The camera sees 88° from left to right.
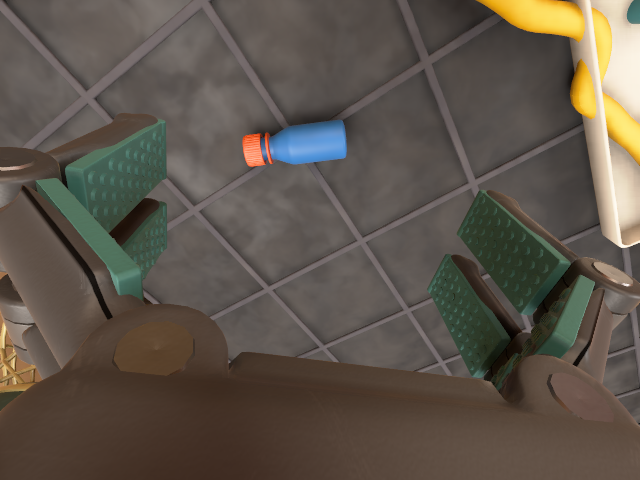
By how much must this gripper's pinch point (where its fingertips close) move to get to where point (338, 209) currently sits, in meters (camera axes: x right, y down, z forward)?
(0.016, -0.016, 0.142)

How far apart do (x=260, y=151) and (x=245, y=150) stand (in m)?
0.01

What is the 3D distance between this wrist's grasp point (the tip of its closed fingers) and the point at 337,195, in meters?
0.14

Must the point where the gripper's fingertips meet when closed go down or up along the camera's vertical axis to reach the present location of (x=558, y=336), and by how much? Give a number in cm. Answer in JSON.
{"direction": "down", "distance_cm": 2.6}

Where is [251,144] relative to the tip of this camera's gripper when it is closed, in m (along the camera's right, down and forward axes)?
(-0.045, -0.056, 0.094)

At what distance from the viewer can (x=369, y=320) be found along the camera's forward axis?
347 mm

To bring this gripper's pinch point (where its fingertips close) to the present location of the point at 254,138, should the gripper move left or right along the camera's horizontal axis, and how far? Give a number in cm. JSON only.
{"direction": "left", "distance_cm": 4.3}

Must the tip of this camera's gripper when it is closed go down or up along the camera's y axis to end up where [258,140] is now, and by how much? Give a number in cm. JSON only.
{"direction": "up", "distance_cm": 5.8}

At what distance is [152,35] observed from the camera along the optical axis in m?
0.20

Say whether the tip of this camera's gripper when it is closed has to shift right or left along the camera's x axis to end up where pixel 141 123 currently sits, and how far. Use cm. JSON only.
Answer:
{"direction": "left", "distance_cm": 5.1}

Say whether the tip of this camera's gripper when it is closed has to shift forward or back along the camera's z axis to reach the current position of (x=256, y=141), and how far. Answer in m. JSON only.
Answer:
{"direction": "forward", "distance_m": 0.094}

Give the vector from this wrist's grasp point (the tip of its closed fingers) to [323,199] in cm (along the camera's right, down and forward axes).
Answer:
(0.3, -2.5, 14.1)

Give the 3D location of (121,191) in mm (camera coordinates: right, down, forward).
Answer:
(-52, -13, 87)

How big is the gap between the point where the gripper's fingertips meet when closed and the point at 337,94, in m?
0.13

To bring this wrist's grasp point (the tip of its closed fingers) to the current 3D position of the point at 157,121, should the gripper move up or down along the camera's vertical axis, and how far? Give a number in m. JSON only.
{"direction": "up", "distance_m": 0.029}

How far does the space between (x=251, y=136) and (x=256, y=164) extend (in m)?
0.02

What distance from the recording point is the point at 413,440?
1.32 inches

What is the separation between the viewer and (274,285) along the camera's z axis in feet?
1.02

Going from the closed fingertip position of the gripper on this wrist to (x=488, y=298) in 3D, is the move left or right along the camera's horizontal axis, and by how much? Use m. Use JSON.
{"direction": "right", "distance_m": 0.060}
